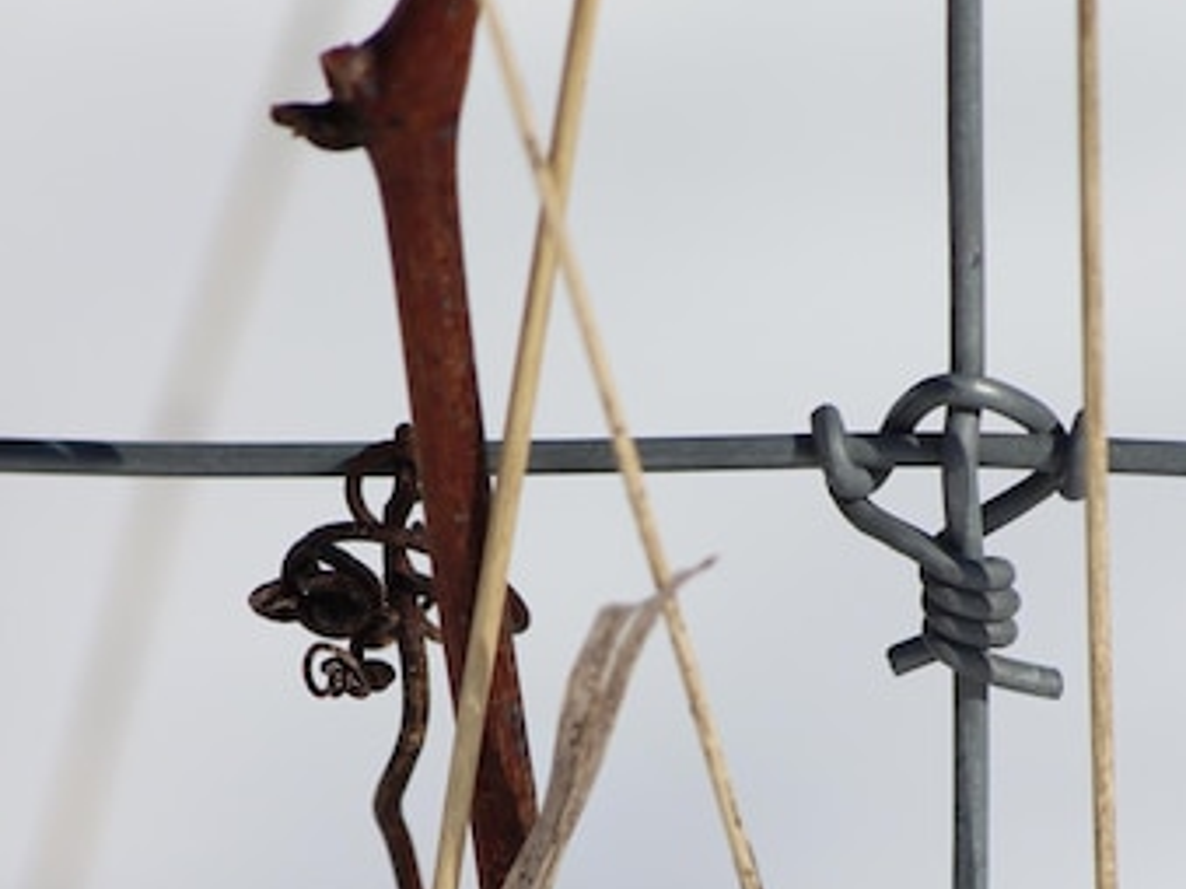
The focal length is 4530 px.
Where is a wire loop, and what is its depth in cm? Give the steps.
Pixel: (939, 561)
Endpoints: (914, 386), (995, 684)
Apparent size = sqrt((995 - 914)^2 + (684 - 386)^2) = 309 px
True size: about 2.8 cm
Depth = focal length * true size / apparent size = 4530 * 2.8 / 309 = 41.0 cm
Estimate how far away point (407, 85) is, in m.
0.365
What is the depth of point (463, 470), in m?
0.376
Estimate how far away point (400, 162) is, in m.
0.367
